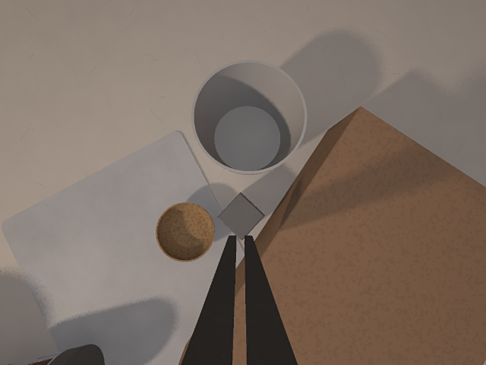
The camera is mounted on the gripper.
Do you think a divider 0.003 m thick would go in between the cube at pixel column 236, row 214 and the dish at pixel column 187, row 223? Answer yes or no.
Yes.

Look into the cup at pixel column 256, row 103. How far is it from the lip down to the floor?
0.056 m.

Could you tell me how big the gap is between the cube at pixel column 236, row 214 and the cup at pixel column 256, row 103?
0.015 m.

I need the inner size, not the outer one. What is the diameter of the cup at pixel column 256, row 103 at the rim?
0.076 m.

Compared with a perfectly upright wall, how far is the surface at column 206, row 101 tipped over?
4°.

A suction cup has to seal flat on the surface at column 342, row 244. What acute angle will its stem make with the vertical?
0°.

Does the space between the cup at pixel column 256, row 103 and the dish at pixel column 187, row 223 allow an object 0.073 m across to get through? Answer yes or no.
No.

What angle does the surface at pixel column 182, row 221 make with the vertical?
90°.

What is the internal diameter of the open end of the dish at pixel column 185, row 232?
0.050 m.

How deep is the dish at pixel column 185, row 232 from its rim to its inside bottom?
0.014 m.

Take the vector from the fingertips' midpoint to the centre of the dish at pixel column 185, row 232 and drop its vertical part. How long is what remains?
0.051 m.

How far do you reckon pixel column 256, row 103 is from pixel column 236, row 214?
0.107 m.

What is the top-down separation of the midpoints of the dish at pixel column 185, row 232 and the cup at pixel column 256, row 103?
0.105 m.

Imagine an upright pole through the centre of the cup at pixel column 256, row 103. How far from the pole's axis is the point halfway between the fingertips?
0.085 m.

